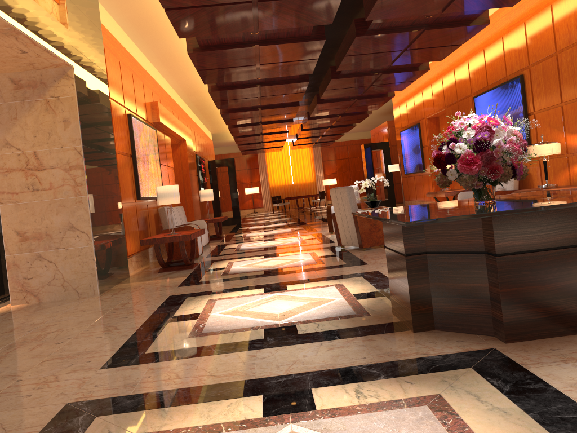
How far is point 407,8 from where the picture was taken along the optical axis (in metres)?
6.79

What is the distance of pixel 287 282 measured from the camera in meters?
5.43

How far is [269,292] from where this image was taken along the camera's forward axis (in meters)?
4.95

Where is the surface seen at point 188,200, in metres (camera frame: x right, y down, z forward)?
(-2.77, 0.12, 13.81)

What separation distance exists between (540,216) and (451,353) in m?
0.90

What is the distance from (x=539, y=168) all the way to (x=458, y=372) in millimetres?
7252

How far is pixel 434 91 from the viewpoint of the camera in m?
13.2

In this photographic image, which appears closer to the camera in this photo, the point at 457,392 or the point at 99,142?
the point at 457,392

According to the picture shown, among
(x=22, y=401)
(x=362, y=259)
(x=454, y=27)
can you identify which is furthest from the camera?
(x=454, y=27)

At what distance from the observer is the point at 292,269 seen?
6.31 metres

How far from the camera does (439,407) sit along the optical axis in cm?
209

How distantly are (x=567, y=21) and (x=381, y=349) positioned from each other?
6.80 metres

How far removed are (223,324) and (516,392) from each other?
230 cm

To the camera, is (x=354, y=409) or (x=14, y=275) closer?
(x=354, y=409)

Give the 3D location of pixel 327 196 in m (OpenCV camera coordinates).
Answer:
(2.39, 0.00, 30.50)

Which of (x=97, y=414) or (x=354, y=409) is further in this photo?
(x=97, y=414)

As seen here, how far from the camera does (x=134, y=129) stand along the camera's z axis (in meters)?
8.56

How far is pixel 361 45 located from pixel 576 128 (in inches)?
140

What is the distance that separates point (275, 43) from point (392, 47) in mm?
2198

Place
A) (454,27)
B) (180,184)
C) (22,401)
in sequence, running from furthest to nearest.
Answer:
1. (180,184)
2. (454,27)
3. (22,401)

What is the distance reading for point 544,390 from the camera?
2.13 m

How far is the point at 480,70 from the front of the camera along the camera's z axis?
10440mm

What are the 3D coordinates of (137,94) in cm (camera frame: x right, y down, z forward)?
(-281, -190, 929)
